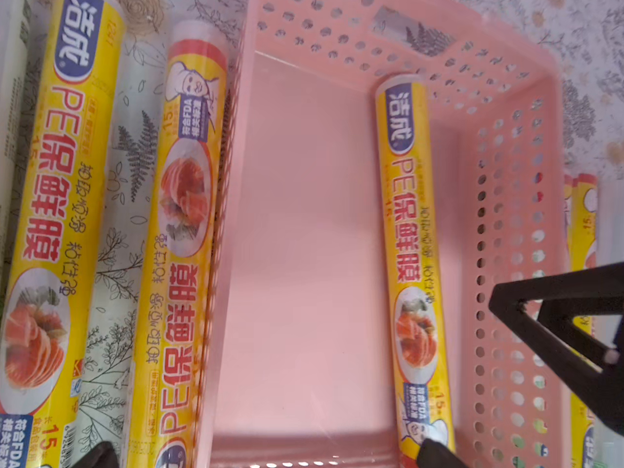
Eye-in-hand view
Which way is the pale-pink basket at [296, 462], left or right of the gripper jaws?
To reach the pale-pink basket at [296, 462], the hand has to go right.
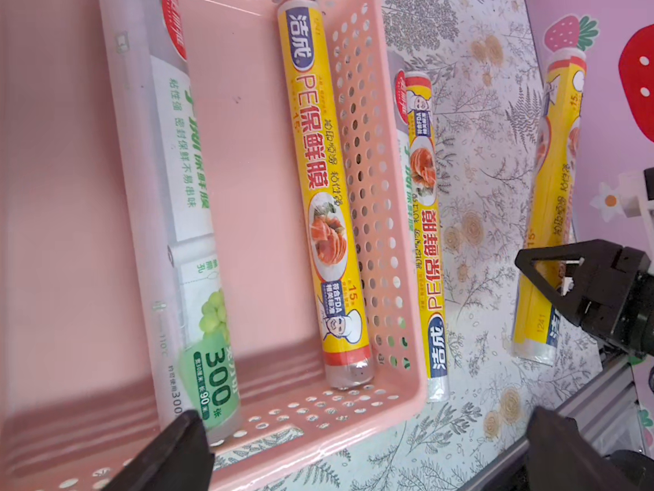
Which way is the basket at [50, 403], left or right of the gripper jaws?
To reach the basket at [50, 403], the hand has to go left.
